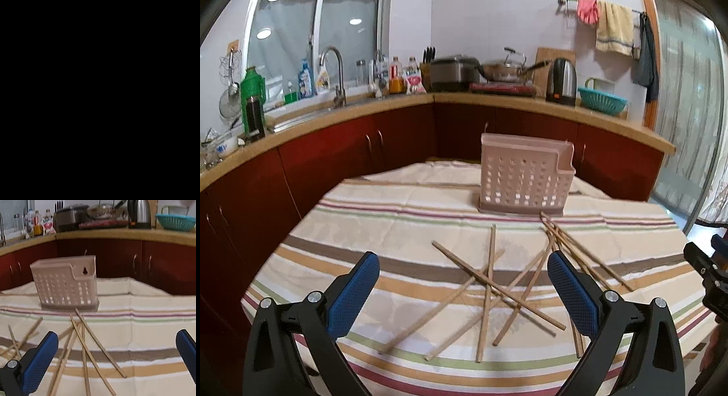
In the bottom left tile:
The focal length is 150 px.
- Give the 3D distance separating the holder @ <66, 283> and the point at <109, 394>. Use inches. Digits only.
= 11.4
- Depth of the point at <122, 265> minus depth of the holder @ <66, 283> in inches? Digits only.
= 15.7
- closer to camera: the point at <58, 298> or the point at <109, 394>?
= point at <109, 394>
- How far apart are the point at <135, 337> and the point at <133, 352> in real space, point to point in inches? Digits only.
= 1.7
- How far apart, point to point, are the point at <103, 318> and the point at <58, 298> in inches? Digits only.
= 5.6
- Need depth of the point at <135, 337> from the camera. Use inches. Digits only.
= 12.4
